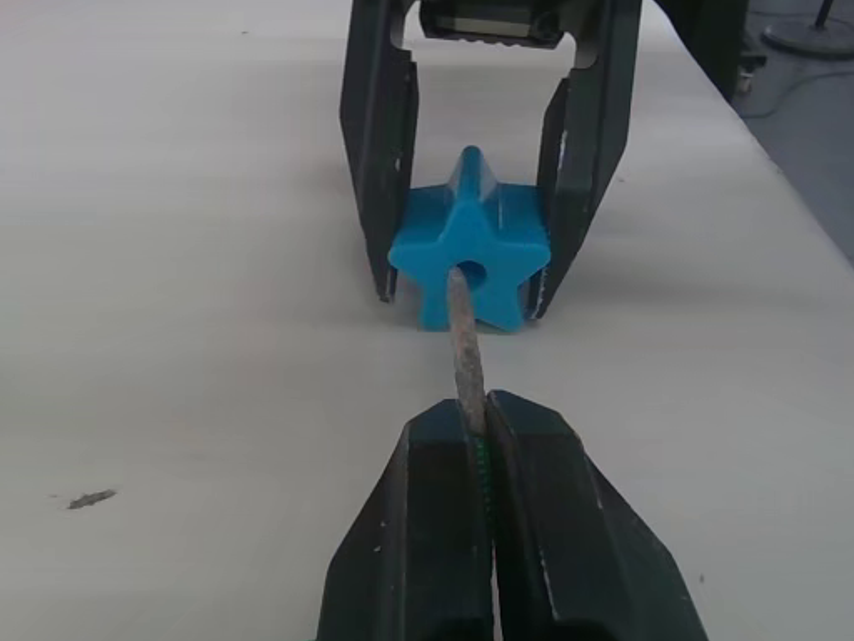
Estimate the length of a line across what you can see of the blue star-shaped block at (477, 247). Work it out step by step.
Actual span ≈ 3.2 cm
Edges: (404, 222), (543, 269)
Span in pixels = √((543 - 404)² + (269 - 222)²) = 147 px
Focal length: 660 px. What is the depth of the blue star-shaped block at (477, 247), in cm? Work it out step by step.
Depth = focal length × actual span / span in pixels = 660 × 3.2 / 147 = 14.4 cm
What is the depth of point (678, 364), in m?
0.141
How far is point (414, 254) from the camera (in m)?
0.139
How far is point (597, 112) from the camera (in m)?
0.138
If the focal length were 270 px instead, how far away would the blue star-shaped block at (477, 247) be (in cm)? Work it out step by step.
Depth = focal length × actual span / span in pixels = 270 × 3.2 / 147 = 5.9 cm
